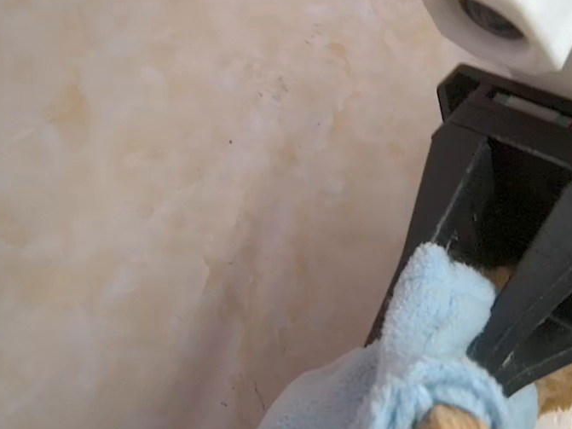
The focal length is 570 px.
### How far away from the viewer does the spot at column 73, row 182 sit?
440 millimetres

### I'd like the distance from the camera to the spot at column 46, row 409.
355 millimetres

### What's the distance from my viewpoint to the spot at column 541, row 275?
145 millimetres

